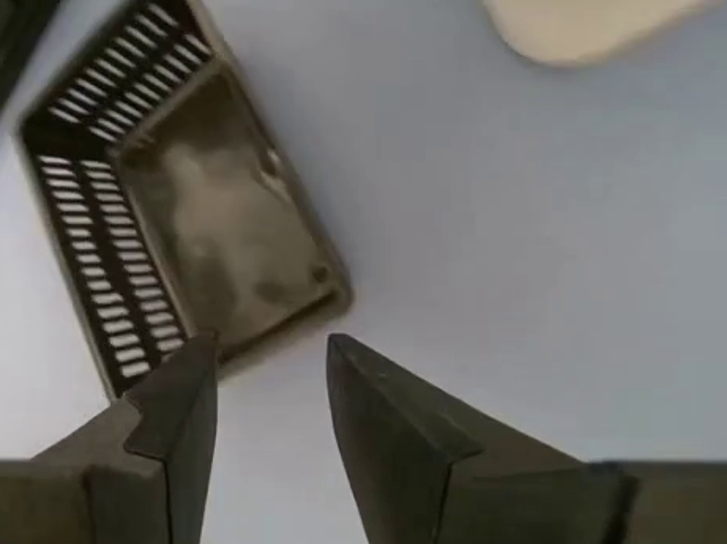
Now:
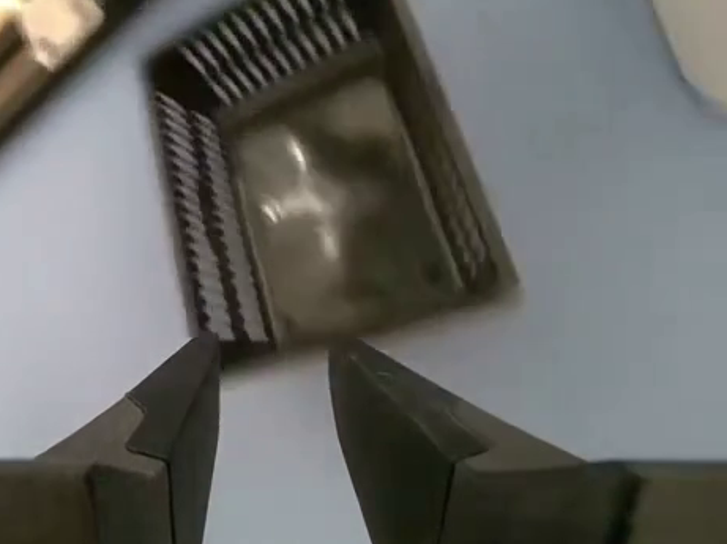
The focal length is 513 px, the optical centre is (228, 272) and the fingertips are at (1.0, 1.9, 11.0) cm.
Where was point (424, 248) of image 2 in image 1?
[303, 251]
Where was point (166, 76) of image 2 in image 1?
[42, 137]
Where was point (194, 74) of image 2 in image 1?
[69, 127]
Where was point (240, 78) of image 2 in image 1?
[114, 116]
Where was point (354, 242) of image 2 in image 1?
[247, 252]
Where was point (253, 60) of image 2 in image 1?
[120, 99]
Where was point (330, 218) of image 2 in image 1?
[221, 232]
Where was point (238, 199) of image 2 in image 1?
[140, 231]
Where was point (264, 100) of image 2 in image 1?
[144, 128]
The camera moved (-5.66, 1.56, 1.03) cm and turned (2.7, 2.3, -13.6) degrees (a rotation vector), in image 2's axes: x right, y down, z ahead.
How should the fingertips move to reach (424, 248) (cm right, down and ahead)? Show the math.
Match in image 1: (303, 251)
Lens distortion: small
Without the rotation = (303, 251) rotated by (-2.7, -2.3, 13.6) degrees = (282, 291)
Shift in x = 282 - 424 = -142 px
Pixels from centre = 282 - 228 = 54 px
Depth = (focal length × move right - pixels from centre × move ahead) / shift = (513 × (-5.66) - 54 × 1.03) / (-142) = (-2903.58 - 55.62) / (-142) = -2959.2 / (-142) = 20.8 cm
Right of the camera = (x - centre x) × depth / focal length = (424 - 228) × 20.8 / 513 = 7.9 cm
Down from the camera = (y - centre y) × depth / focal length = (248 - 272) × 20.8 / 513 = -1.0 cm
Offset = (right, down, depth) - fingertips = (7.9, -1.0, 20.8) - (1.0, 1.9, 11.0) = (6.9, -2.9, 9.8) cm
Is that point where the fingertips would close? no
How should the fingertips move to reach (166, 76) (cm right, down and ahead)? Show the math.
Match in image 1: (42, 137)
Lens distortion: small
Without the rotation = (42, 137) rotated by (-2.7, -2.3, 13.6) degrees = (56, 118)
Shift in x = 56 - 166 = -110 px
Pixels from centre = 56 - 228 = -172 px
Depth = (focal length × move right - pixels from centre × move ahead) / shift = (513 × (-5.66) - (-172) × 1.03) / (-110) = (-2903.58 - (-177.16)) / (-110) = -2726.42 / (-110) = 24.8 cm
Right of the camera = (x - centre x) × depth / focal length = (166 - 228) × 24.8 / 513 = -3.0 cm
Down from the camera = (y - centre y) × depth / focal length = (76 - 272) × 24.8 / 513 = -9.5 cm
Offset = (right, down, depth) - fingertips = (-3.0, -9.5, 24.8) - (1.0, 1.9, 11.0) = (-4.0, -11.4, 13.8) cm
Is that point where the fingertips would close? no
